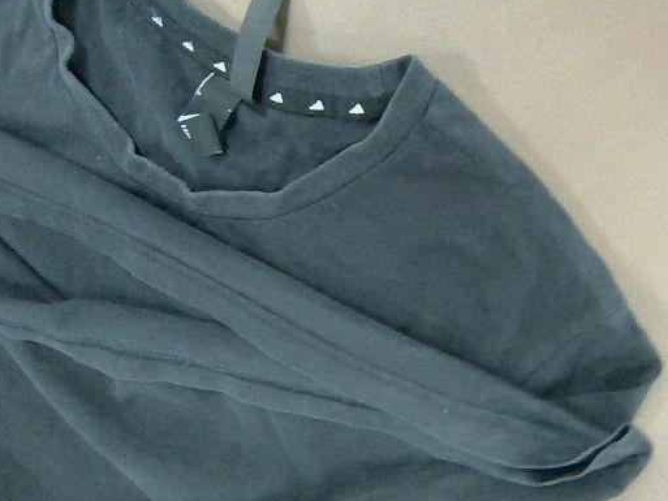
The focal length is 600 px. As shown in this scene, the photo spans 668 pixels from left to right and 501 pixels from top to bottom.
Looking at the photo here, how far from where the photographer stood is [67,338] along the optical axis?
0.347 metres

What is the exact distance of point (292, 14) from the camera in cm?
28.7

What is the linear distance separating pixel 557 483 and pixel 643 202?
140 mm

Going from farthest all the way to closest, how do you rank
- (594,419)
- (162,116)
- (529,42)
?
(162,116) > (594,419) > (529,42)

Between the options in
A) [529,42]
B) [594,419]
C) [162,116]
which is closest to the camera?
[529,42]

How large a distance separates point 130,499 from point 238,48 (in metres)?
0.283

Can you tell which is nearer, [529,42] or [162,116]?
[529,42]

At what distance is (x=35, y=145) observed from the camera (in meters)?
0.341

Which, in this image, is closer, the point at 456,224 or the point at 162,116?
the point at 456,224

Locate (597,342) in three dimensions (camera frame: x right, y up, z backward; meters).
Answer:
(0.124, -0.044, -0.280)

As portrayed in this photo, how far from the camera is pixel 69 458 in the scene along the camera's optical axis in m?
0.391

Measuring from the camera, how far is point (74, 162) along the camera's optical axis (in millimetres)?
336

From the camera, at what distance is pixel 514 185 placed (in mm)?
274

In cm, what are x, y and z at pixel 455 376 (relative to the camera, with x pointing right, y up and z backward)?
(5.8, -6.0, -28.5)

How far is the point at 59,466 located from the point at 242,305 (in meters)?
0.194

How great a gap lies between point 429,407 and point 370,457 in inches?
2.19

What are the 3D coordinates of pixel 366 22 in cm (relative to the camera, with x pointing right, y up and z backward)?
(1.5, 10.5, -27.8)

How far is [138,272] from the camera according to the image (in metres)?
0.327

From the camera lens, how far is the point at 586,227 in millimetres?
273

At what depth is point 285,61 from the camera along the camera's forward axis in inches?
11.37

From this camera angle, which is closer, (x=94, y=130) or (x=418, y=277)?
(x=418, y=277)

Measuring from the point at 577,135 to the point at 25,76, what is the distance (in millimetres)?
287

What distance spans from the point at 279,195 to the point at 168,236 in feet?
0.204
